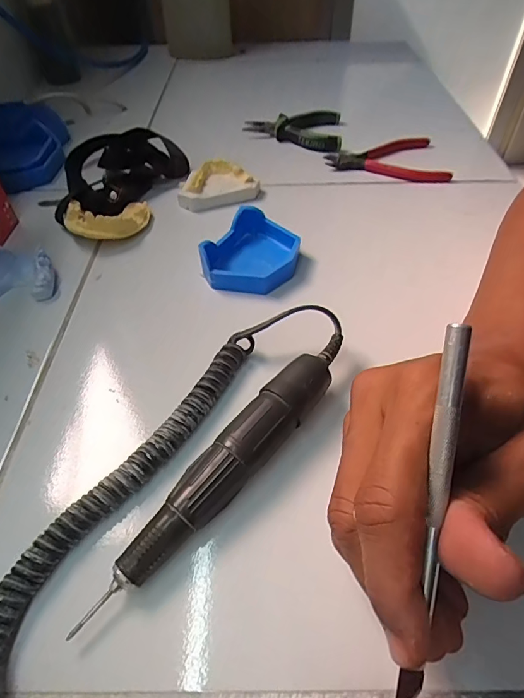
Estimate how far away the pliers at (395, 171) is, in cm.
46.6
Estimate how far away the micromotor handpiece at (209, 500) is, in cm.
22.1
